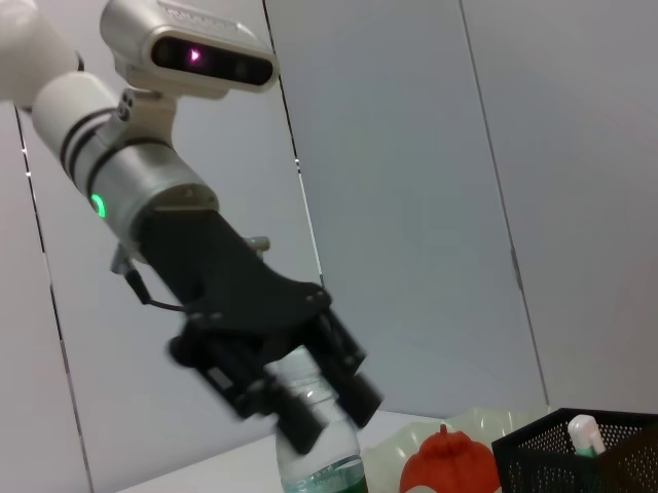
In this picture, how far from the camera is the orange near (448,462)? Answer in m. Leave out the unit.
0.516
Need depth of the point at (268,190) from the camera. Answer in m. Leave out the unit.
1.013
Depth estimate for the point at (489,417), please. Answer in m. Leave out the unit.
0.623
the point at (80,42) or the point at (534,58) nearer to camera
point at (534,58)
The point at (47,463) is further than the point at (593,214) by how much? Answer in m. Leave out the unit.
0.210
